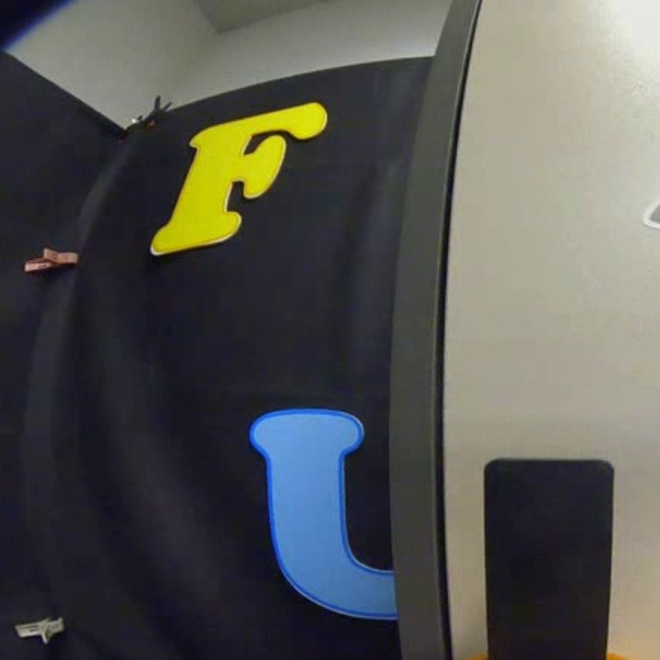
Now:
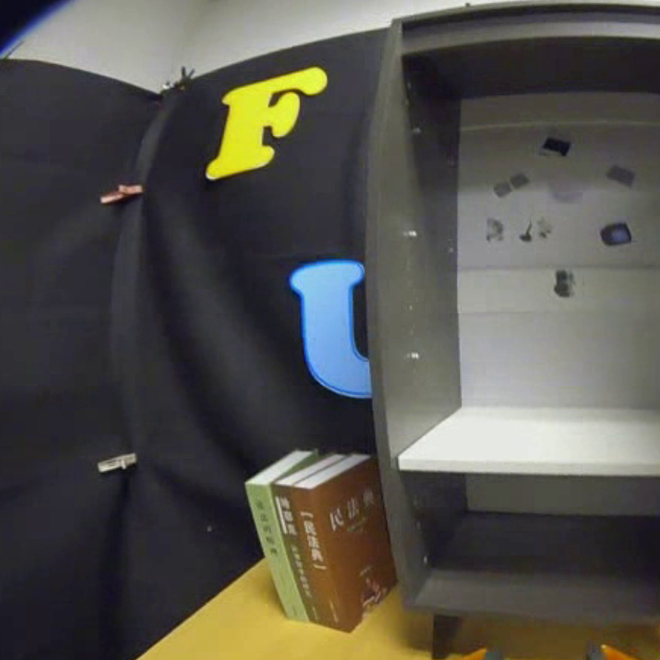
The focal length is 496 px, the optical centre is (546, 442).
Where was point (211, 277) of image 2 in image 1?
[153, 404]
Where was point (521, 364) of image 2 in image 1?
hidden
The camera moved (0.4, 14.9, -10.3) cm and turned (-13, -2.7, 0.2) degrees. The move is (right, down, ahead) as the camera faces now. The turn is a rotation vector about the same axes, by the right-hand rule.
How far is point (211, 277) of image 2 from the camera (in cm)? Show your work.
In image 1: (153, 404)
Lens distortion: too large to triangulate
Estimated depth ≈ 78.9 cm
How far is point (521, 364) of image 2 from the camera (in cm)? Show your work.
In image 1: hidden, so can't triangulate
Estimated depth ≈ 74.1 cm
